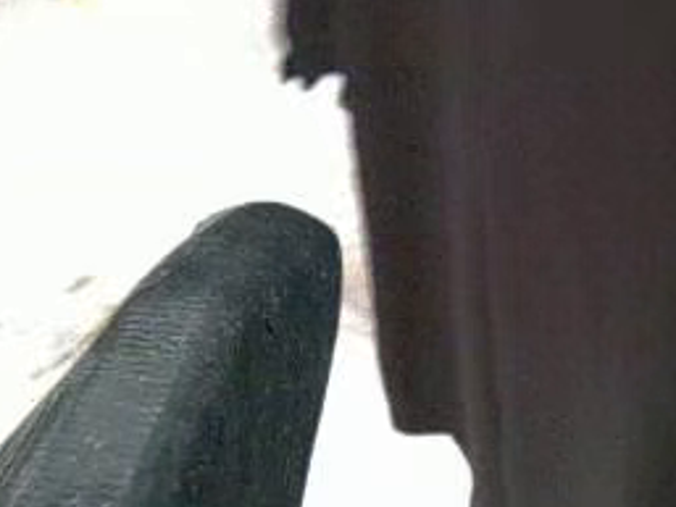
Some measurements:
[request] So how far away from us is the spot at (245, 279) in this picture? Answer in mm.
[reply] 84 mm
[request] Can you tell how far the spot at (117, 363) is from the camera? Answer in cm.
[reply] 7.3 cm
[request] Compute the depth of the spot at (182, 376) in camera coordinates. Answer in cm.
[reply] 7.1 cm
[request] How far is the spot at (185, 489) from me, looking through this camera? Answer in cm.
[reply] 6.5 cm
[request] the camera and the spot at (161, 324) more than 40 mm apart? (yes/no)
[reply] Yes
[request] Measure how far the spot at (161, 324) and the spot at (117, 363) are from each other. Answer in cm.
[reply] 0.5 cm
